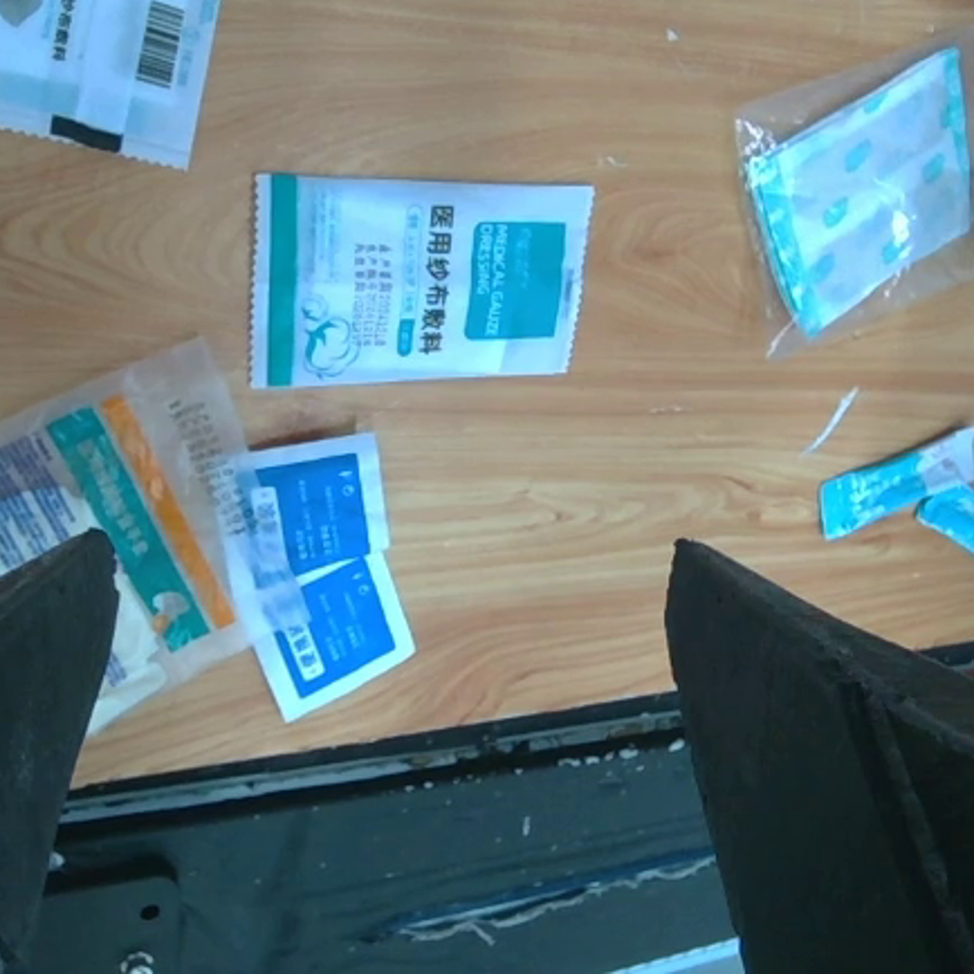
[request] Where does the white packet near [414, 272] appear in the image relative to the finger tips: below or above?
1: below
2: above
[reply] 2
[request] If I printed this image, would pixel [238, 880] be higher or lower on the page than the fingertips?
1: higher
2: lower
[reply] 2
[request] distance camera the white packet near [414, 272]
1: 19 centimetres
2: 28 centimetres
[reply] 2
